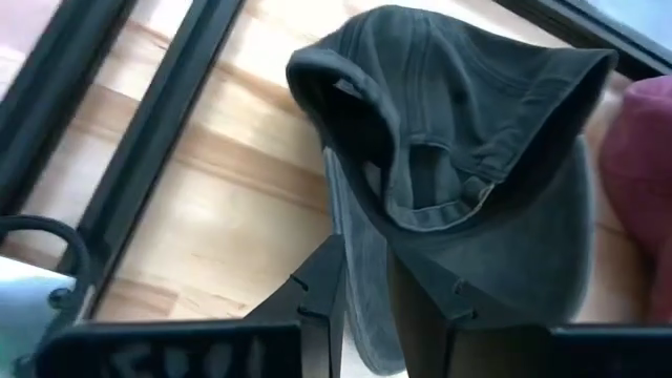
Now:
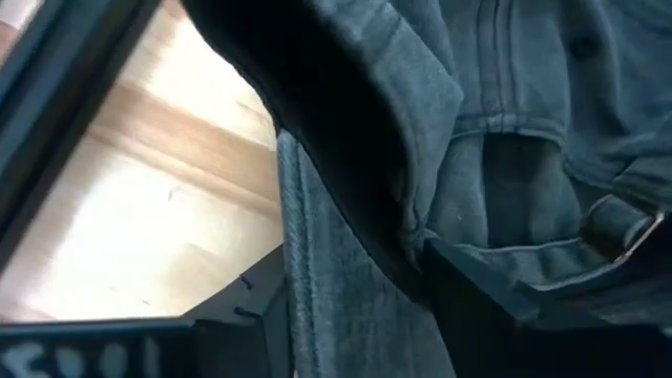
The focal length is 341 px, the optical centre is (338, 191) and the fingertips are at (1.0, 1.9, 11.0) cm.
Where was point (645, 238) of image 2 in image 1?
[486, 197]
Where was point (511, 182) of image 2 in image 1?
[424, 171]
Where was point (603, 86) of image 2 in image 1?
[470, 118]
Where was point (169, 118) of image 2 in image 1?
[226, 146]
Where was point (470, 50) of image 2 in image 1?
[401, 99]
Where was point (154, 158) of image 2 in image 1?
[219, 172]
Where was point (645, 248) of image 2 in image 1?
[487, 201]
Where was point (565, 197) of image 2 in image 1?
[452, 178]
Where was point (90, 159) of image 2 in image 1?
[175, 175]
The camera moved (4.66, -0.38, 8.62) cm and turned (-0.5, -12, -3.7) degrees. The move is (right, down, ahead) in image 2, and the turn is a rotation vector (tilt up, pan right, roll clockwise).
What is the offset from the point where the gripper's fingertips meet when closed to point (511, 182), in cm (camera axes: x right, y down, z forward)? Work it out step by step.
Same point in image 1: (424, 171)
Lens distortion: small
Corrected for the turn = (424, 171) rotated by (0.5, 12, 3.7) degrees = (507, 175)
Disparity in y = 175 - 182 = -7 px, too small to triangulate
Depth by eye ~ 12.8 cm
Right of the camera = (x - centre x) * depth / focal length = (511 - 338) * 12.8 / 341 = 6.5 cm
Down from the camera = (y - centre y) * depth / focal length = (182 - 191) * 12.8 / 341 = -0.3 cm
Offset = (right, down, depth) - fingertips = (6.5, -0.3, 12.8) - (1.0, 1.9, 11.0) = (5.5, -2.2, 1.8) cm
Between the fingers? no
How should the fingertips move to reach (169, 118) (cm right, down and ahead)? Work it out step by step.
Same point in image 1: (226, 146)
Lens distortion: small
Corrected for the turn = (226, 146) rotated by (0.5, 12, 3.7) degrees = (304, 140)
Disparity in x = 304 - 169 = 135 px
Pixels from centre = 304 - 338 = -34 px
Depth = (focal length * move right - pixels from centre * move ahead) / disparity = (341 * 4.66 - (-34) * 8.62) / 135 = (1589.06 - (-293.08)) / 135 = 1882.14 / 135 = 13.9 cm
Right of the camera = (x - centre x) * depth / focal length = (169 - 338) * 13.9 / 341 = -6.9 cm
Down from the camera = (y - centre y) * depth / focal length = (118 - 191) * 13.9 / 341 = -3.0 cm
Offset = (right, down, depth) - fingertips = (-6.9, -3.0, 13.9) - (1.0, 1.9, 11.0) = (-7.9, -4.9, 2.9) cm
Between the fingers? no
